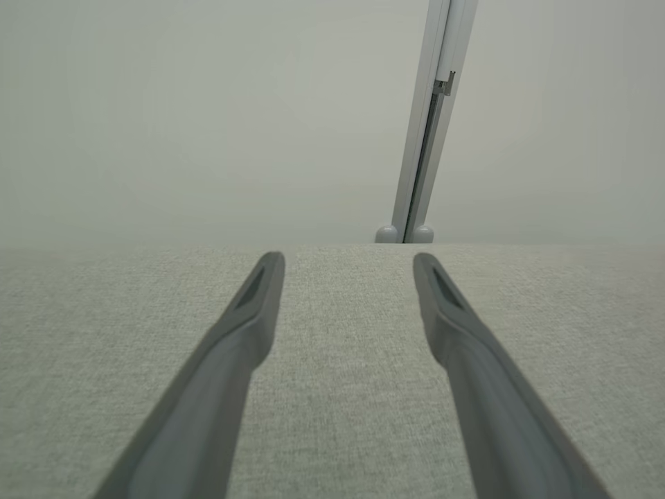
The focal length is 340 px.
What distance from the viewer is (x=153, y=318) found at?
21.2 cm

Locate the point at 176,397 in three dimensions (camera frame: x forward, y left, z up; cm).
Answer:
(6.1, 2.7, -2.6)

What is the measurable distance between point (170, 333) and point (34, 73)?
1.611 feet

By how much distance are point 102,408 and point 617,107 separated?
77.9 cm

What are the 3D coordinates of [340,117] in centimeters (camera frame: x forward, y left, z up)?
(52.0, -1.3, 20.4)

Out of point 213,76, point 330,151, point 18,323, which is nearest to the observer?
point 18,323

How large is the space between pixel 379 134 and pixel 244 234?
289 millimetres

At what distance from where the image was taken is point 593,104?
53.4 centimetres

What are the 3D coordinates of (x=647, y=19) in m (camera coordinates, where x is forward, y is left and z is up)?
(0.465, -0.496, 0.365)

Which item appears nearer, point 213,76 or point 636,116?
point 213,76

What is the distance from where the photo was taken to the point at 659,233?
0.694m

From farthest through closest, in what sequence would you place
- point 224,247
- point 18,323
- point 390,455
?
1. point 224,247
2. point 18,323
3. point 390,455

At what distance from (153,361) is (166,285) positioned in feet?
0.244

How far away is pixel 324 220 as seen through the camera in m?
0.610

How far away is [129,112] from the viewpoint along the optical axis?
1.621ft

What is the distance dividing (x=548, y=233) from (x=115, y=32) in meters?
0.806

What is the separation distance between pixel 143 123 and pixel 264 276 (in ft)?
1.703

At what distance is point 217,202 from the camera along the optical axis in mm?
576

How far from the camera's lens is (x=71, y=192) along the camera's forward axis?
54.8 centimetres

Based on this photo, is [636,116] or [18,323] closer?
[18,323]

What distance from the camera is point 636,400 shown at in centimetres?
16.4

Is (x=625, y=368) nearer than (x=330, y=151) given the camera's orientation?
Yes

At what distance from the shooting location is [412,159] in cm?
56.7
